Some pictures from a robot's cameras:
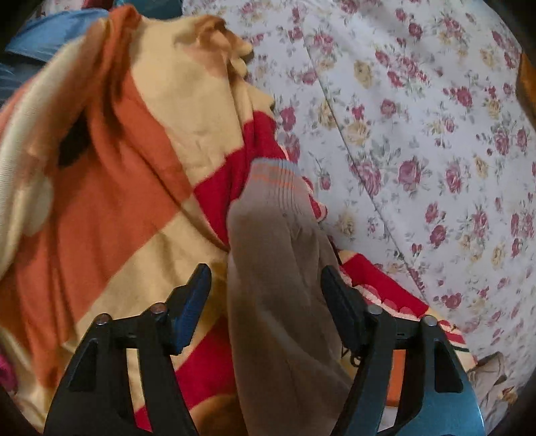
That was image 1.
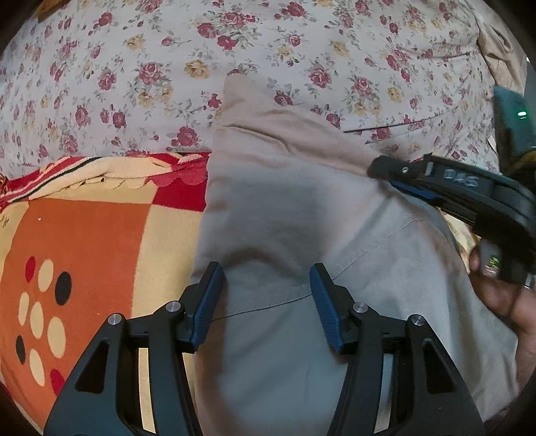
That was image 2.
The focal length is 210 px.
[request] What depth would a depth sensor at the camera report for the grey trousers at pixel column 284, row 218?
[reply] The camera is 5.4 in from the grey trousers at pixel column 284, row 218.
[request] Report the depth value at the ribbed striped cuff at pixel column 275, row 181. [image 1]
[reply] It's 5.7 in away.
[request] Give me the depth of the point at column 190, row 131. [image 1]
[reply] Roughly 4.8 in.
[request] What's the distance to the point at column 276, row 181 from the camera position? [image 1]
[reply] It's 5.7 in away.
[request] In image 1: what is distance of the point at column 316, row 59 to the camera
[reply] About 6.4 in.
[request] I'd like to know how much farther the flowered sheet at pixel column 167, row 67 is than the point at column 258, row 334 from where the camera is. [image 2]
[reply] 2.6 in.
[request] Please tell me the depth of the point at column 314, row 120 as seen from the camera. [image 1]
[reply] 7.1 in from the camera.
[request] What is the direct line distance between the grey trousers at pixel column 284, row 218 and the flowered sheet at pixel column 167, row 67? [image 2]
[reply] roughly 8.2 in
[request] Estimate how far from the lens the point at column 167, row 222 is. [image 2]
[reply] It's roughly 7.1 in from the lens.
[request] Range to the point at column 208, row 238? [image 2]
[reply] 4.9 in or so.
